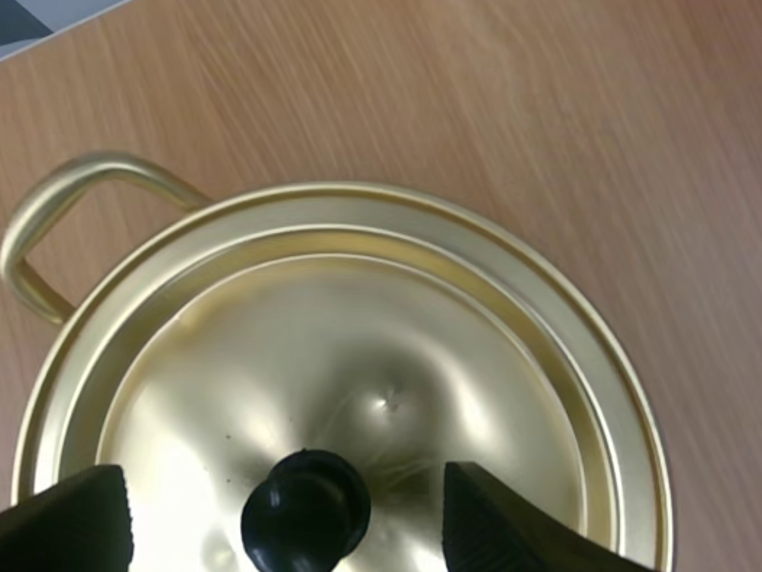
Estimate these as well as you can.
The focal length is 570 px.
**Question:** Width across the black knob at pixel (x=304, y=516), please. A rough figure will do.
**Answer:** 2 cm

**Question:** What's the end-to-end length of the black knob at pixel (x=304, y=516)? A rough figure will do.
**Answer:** 3 cm

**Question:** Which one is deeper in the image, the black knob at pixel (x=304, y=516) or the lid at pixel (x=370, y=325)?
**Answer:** the lid

